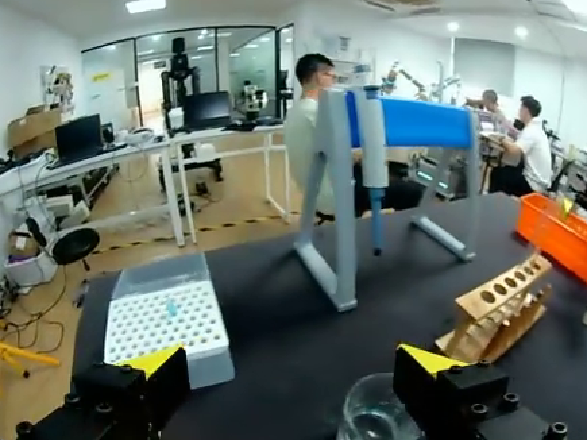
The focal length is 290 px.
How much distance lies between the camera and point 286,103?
571.7cm

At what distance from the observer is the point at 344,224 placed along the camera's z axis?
0.339 m

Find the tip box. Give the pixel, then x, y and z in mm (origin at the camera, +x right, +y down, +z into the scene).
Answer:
(163, 320), at (-135, 102, 262)

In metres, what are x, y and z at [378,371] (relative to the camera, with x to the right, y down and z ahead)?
(0.098, 0.171, 0.283)

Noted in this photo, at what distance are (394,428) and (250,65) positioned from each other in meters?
6.136

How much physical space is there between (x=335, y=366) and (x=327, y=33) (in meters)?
5.107

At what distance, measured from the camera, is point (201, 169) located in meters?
3.368

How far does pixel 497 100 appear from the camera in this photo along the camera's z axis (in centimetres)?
234.2

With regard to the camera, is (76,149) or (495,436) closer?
(495,436)

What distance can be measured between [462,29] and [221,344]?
242.36 inches

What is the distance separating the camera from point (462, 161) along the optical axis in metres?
2.543

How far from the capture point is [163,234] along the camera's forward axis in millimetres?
2049

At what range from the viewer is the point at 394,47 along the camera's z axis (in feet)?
15.073

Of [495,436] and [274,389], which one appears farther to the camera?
[274,389]

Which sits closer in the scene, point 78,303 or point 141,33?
point 78,303

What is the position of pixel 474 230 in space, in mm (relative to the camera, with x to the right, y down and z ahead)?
(334, 12, 455)

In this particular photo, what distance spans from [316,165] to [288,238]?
0.639ft

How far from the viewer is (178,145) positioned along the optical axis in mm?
1584
